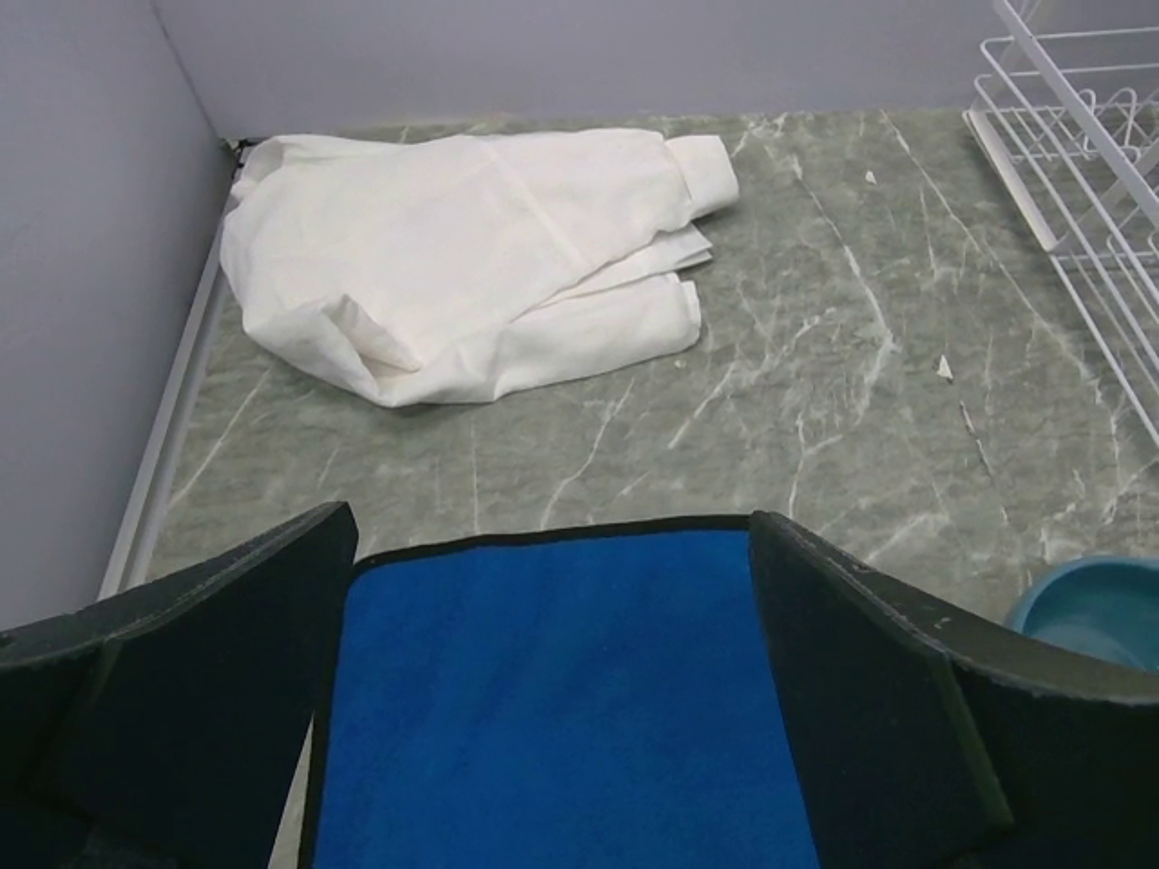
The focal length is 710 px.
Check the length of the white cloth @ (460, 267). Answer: 322 millimeters or so.
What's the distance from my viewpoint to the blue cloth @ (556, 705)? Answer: The camera is 360 millimeters from the blue cloth @ (556, 705).
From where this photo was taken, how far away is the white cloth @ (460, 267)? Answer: It's 501 millimeters away.
